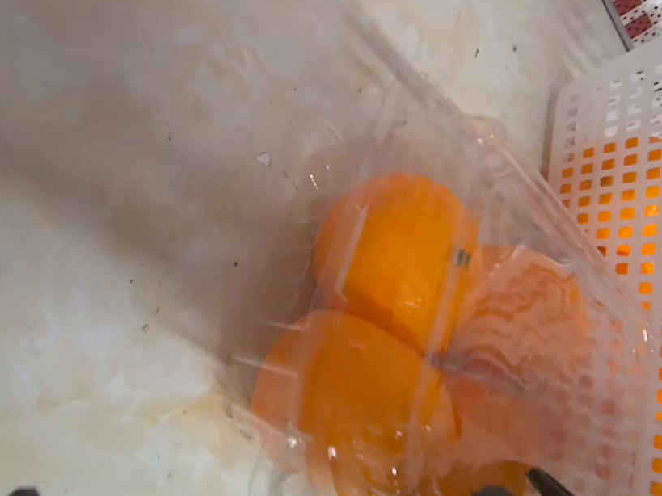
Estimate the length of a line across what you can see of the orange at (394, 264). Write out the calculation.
Actual size: about 6.2 cm
Opposite edges: (366, 319), (437, 183)
Apparent size = sqrt((437 - 366)^2 + (319 - 183)^2) = 153 px
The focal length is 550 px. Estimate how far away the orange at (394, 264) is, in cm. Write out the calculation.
Depth = focal length * actual size / apparent size = 550 * 6.2 / 153 = 22.3 cm
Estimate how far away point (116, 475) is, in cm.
18.8
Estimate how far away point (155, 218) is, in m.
0.200
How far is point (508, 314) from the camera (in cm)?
22.9
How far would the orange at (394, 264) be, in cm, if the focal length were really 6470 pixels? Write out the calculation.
Depth = focal length * actual size / apparent size = 6470 * 6.2 / 153 = 262.2 cm
